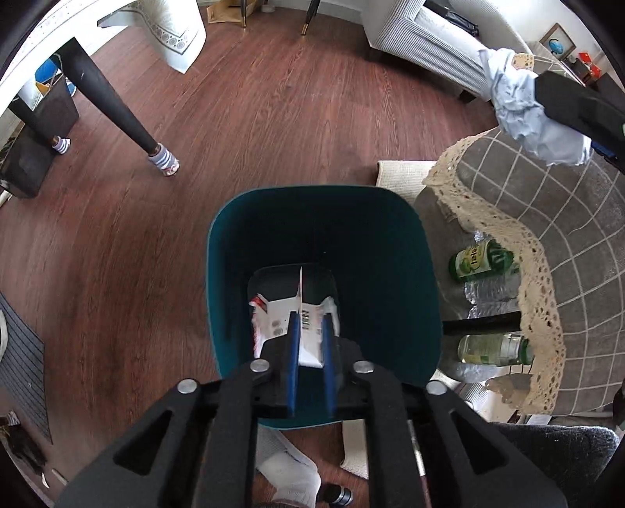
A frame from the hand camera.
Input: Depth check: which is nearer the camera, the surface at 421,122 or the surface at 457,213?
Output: The surface at 457,213.
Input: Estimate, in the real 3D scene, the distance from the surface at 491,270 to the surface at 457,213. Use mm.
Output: Approximately 171 mm.
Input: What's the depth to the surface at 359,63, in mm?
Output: Approximately 733 mm.
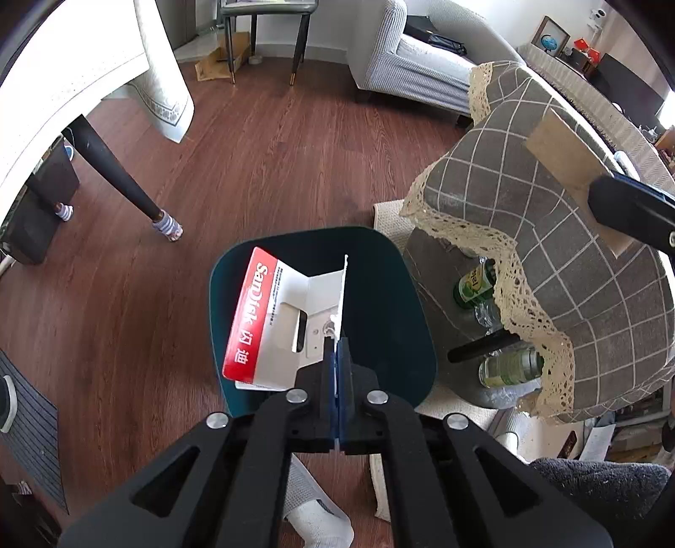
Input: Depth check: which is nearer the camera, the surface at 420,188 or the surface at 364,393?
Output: The surface at 364,393.
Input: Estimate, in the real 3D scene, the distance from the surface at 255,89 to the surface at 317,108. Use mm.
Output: Approximately 333 mm.
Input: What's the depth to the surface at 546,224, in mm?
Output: Approximately 156 mm.
